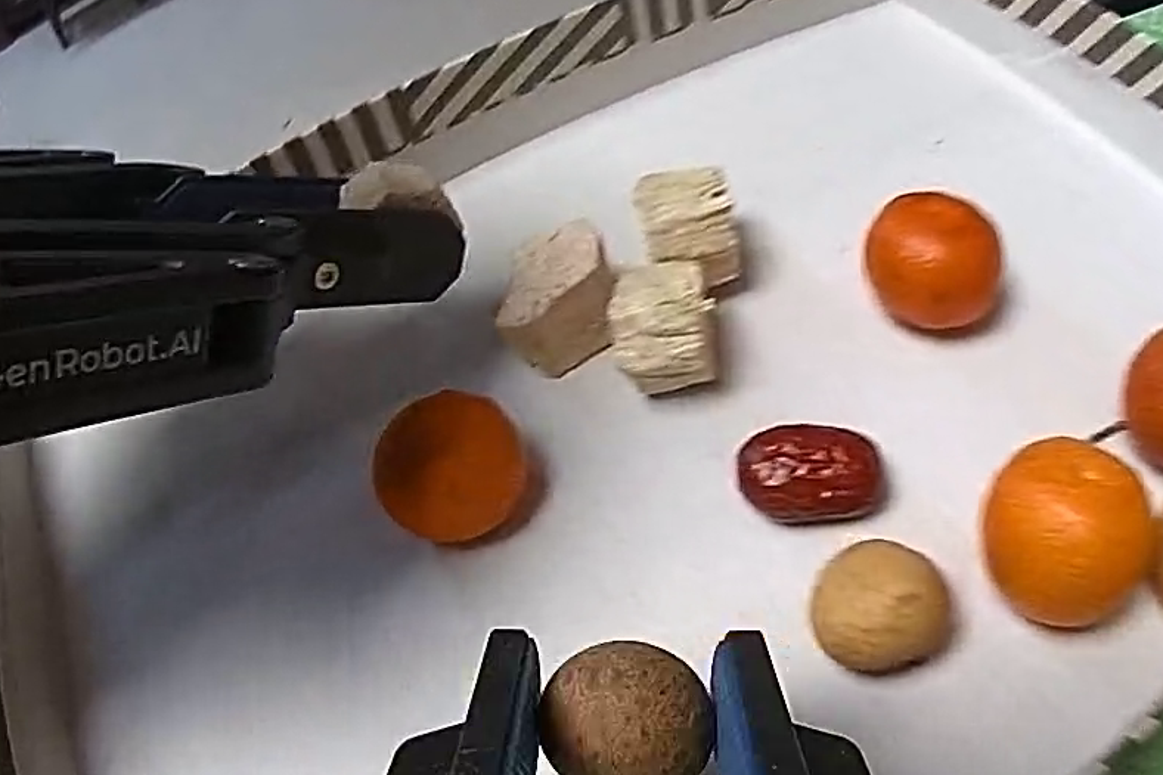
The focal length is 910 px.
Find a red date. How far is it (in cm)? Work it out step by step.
Pixel: (802, 471)
Edge pixels: (737, 473), (883, 473)
Apparent size = 883 - 737 = 146 px
Real size ≈ 2.8 cm
Depth = focal length * real size / apparent size = 910 * 2.8 / 146 = 17.5 cm
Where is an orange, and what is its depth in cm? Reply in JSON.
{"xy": [1072, 538], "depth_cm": 13.7}
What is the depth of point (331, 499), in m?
0.20
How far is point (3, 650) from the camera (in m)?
0.16
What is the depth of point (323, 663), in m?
0.17
